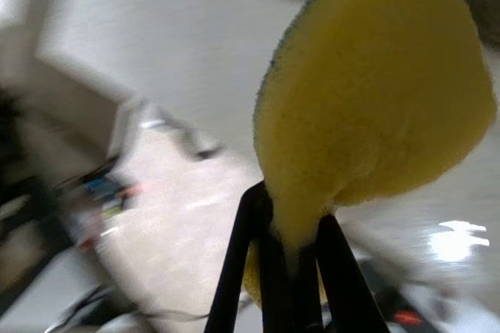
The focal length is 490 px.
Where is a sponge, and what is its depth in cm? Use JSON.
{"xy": [376, 102], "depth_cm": 11.6}
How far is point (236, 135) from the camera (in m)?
0.325
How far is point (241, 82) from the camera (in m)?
0.320
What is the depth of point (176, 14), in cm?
35.6
